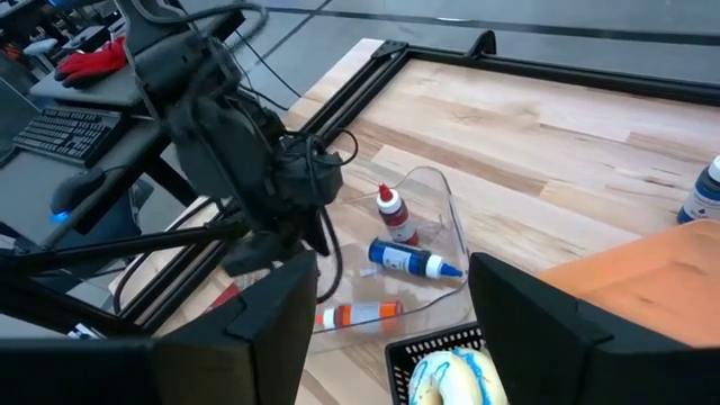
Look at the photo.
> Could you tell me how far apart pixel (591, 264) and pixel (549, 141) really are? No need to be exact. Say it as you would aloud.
nine inches
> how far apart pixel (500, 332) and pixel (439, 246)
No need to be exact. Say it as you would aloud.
sixteen inches
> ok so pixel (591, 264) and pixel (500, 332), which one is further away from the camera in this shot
pixel (591, 264)
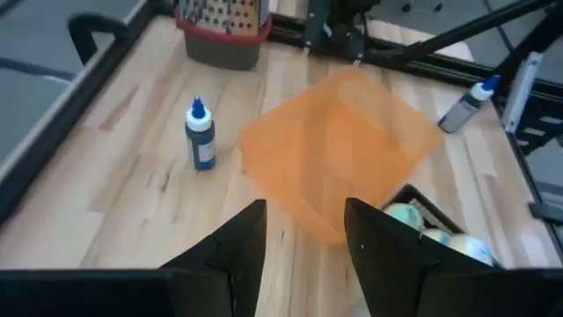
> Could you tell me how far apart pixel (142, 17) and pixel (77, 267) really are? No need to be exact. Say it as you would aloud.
nineteen inches
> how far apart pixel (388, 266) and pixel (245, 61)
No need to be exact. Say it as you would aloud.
nineteen inches
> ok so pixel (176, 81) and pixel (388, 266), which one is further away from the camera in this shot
pixel (176, 81)
